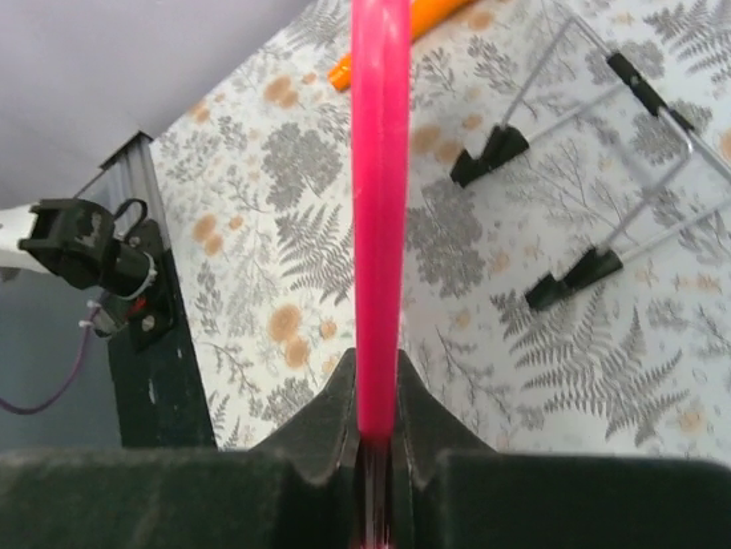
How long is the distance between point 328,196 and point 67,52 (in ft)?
1.518

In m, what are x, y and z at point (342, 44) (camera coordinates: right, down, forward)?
(-0.030, -0.302, 0.697)

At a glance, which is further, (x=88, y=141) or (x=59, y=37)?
(x=88, y=141)

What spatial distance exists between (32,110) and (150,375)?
0.463 m

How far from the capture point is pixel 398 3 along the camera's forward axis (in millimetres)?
59

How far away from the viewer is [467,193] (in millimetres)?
489

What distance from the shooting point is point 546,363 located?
0.384 metres

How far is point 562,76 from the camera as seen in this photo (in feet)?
1.616

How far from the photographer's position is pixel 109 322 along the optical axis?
0.683m

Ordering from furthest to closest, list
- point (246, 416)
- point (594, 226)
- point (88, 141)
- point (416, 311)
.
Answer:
point (88, 141)
point (246, 416)
point (416, 311)
point (594, 226)

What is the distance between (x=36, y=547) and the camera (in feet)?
0.102

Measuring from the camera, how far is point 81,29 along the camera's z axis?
730 mm

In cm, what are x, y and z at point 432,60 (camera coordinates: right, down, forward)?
(7.6, -24.1, 59.4)

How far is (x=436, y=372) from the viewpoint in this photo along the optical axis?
426 millimetres

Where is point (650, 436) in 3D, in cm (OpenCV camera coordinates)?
(18.6, 10.6, 32.9)

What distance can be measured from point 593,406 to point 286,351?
28.6cm

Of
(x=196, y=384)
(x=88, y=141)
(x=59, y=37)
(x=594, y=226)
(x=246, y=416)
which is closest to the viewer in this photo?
(x=594, y=226)

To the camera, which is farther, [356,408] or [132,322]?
[132,322]

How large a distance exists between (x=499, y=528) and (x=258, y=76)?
2.666ft

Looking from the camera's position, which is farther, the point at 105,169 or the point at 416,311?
the point at 105,169

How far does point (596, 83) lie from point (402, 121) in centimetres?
48.2

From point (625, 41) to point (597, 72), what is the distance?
1.50 inches

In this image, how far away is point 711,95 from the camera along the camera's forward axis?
0.410 m
